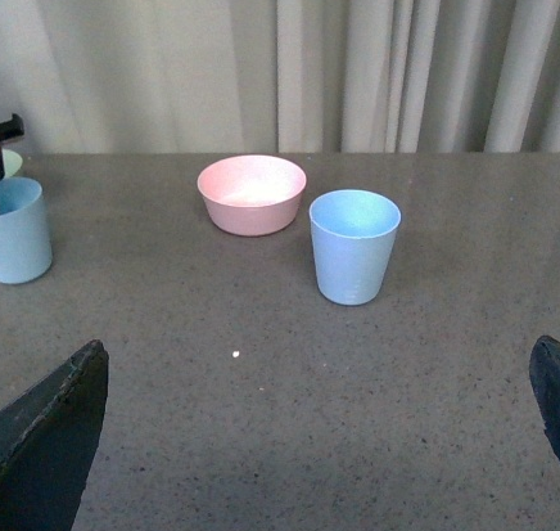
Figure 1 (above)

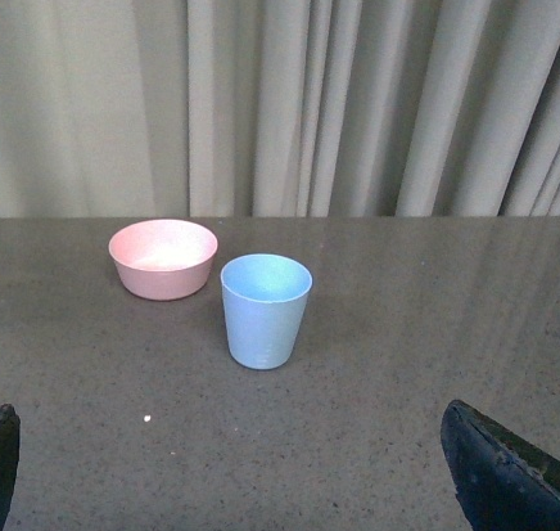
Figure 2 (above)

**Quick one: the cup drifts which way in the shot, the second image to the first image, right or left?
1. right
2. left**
1.

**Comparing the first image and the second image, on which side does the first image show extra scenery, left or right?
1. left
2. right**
1.

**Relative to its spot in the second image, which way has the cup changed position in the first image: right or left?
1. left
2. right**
2.

